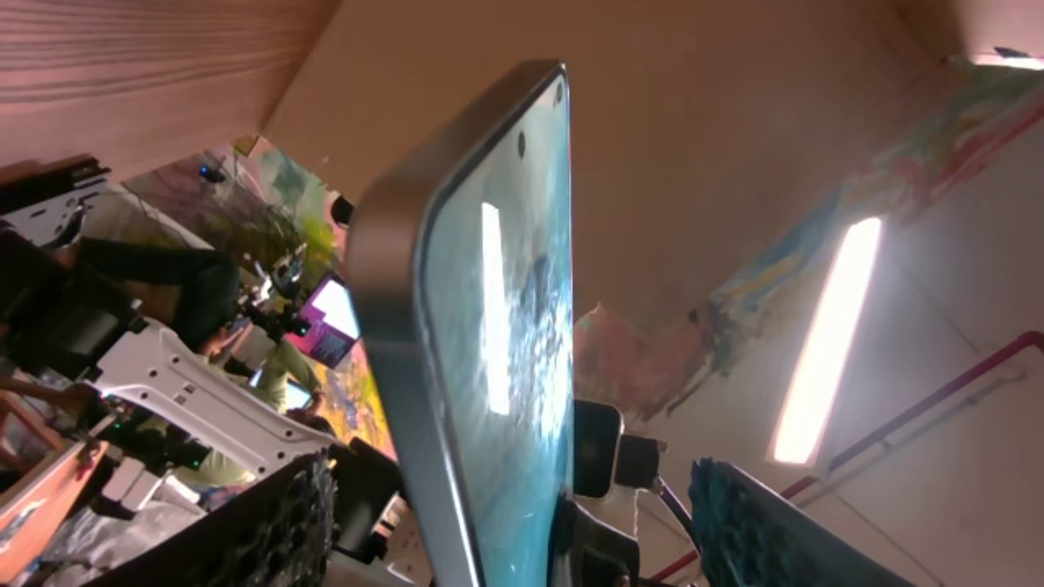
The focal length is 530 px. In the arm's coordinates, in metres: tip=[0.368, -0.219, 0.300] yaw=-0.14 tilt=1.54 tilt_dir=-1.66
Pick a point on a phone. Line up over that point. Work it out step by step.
Phone: at (459, 263)
Spot straight below the gripper: (517, 481)
Gap right in the image: about 0.035 m, ignoring height (the point only appears left of the landing spot because of the viewpoint)
Gap up in the image: about 0.024 m
Image right, in the arm's axes = (cos(yaw), sin(yaw)) = (cos(-0.14), sin(-0.14)) = (0.990, -0.140)
Image up, in the arm's axes = (-sin(yaw), cos(yaw)) = (0.140, 0.990)
Move = gap right * image right + gap up * image up = 0.035 * (0.990, -0.140) + 0.024 * (0.140, 0.990) = (0.038, 0.019) m
Goal = tip + move = (0.368, -0.219) + (0.038, 0.019) = (0.406, -0.200) m
Length of the move = sqrt(0.038^2 + 0.019^2) = 0.042 m
Lined up before moving (within 0.02 m)? 0.042 >= 0.02, so no
